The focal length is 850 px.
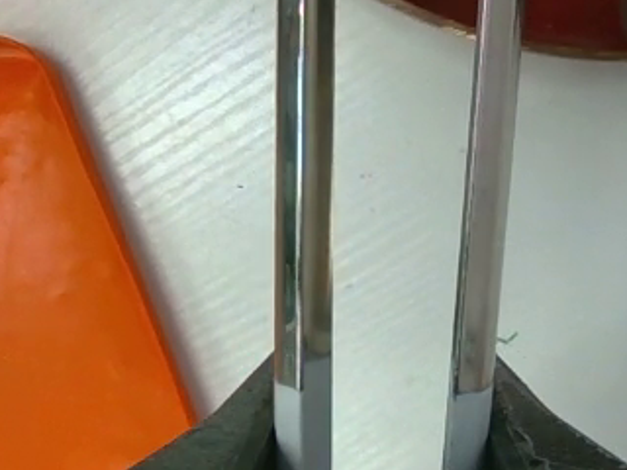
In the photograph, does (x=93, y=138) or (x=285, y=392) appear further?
(x=93, y=138)

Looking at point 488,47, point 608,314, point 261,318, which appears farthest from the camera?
point 261,318

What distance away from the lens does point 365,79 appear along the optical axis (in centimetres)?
26.4

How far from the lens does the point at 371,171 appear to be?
264mm

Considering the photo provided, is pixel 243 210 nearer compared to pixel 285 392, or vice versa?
pixel 285 392

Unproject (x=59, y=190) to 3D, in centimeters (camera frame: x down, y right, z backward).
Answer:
(-1.4, -8.2, -28.6)

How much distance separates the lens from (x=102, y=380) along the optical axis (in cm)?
28.3

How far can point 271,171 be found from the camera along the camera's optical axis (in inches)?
10.69

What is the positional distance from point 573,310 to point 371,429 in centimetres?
7.3

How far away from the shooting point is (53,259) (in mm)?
286

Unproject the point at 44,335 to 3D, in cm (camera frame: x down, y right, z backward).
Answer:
(3.4, -8.8, -28.7)

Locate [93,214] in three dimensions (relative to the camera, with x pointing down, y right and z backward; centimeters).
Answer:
(-0.6, -7.1, -28.3)

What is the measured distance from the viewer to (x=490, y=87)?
0.098 meters

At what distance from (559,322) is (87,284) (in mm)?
152

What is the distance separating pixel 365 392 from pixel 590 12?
13.4cm

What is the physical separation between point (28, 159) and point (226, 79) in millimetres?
71

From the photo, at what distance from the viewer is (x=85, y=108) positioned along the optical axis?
28.5cm

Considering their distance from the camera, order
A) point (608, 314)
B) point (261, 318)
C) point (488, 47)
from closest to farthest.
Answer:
1. point (488, 47)
2. point (608, 314)
3. point (261, 318)

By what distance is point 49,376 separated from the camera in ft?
0.941

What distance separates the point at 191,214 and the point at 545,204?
112 millimetres

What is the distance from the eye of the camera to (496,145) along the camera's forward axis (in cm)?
9.9

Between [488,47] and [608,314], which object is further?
[608,314]

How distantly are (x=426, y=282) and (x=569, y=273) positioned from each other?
0.144ft
